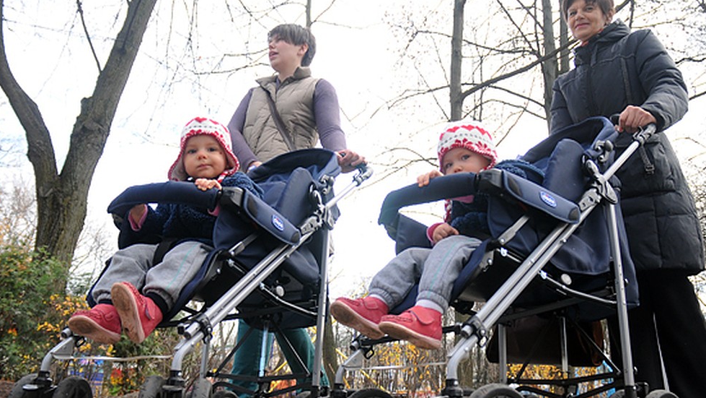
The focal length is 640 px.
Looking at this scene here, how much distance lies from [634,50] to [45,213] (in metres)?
6.90

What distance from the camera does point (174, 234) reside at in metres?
2.98

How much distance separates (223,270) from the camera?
277 cm

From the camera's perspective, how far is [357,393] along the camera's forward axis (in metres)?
2.71

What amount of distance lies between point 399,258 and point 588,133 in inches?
44.1

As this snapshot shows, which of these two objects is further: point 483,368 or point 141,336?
point 483,368

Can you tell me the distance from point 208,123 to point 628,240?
2.12m

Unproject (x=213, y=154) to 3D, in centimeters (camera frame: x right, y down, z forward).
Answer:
(-70, -22, 319)

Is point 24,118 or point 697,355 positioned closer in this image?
point 697,355

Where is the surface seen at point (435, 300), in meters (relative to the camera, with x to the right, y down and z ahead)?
(0.30, 0.37, 2.32)

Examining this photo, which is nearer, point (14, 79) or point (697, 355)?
point (697, 355)

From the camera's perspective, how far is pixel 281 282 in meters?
3.19

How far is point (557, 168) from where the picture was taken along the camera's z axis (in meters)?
2.66

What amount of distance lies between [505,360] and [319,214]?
1150 millimetres

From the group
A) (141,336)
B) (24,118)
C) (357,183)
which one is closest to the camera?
(141,336)

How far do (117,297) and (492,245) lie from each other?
1390mm

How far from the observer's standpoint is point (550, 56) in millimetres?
7896

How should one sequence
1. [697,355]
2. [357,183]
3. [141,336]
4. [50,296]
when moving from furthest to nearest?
[50,296] → [357,183] → [697,355] → [141,336]

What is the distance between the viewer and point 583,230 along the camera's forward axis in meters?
2.76

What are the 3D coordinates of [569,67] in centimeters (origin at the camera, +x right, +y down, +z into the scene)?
(306, -186, 894)

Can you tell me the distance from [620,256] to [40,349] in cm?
587

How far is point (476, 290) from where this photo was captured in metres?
2.67

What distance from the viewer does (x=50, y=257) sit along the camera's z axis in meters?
7.34
